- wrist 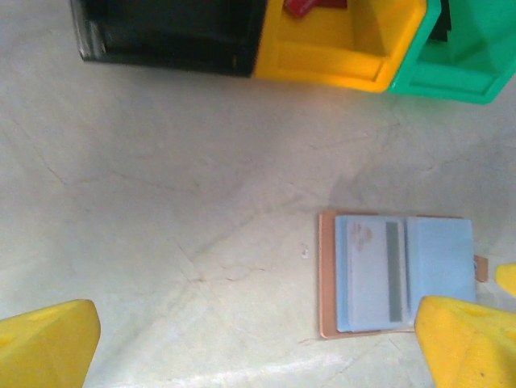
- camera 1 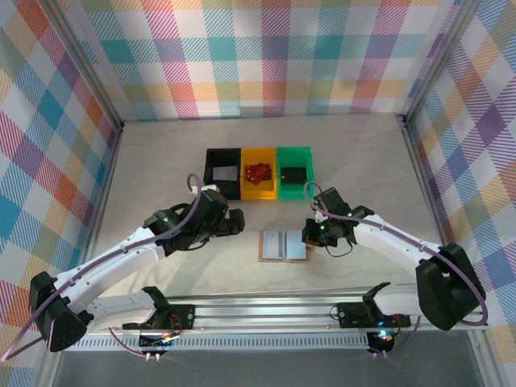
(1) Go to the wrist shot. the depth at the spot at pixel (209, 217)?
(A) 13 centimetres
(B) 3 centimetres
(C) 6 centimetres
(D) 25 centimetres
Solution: D
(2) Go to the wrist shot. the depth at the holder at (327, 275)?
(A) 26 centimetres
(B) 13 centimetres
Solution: A
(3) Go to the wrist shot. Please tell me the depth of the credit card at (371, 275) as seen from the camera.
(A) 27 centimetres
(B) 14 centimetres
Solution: A
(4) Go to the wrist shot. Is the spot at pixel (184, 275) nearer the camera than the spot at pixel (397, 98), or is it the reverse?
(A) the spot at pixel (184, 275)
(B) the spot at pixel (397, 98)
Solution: A
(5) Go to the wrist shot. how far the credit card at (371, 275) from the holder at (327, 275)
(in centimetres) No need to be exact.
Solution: 4 centimetres
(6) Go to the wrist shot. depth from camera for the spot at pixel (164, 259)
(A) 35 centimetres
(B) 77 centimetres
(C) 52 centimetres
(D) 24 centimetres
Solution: D
